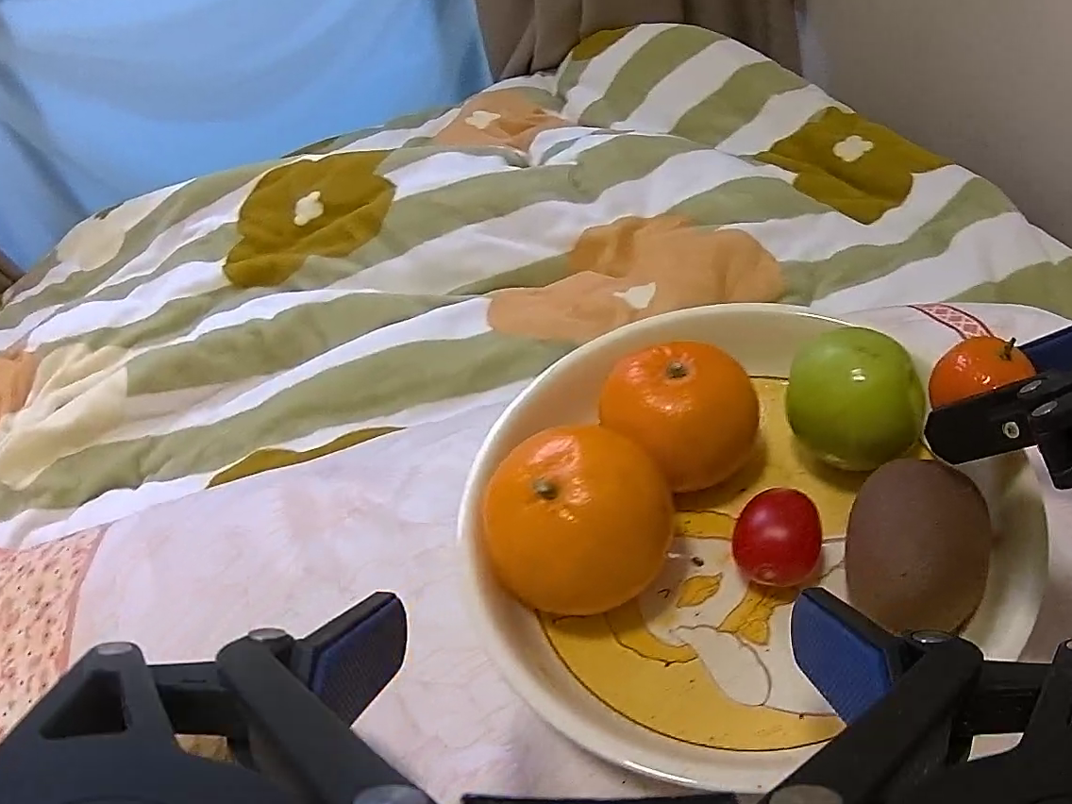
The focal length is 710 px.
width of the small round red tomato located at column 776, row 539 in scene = 29 mm
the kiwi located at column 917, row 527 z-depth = 201 mm
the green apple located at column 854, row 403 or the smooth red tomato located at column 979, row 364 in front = the smooth red tomato
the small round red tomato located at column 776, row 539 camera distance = 220 mm
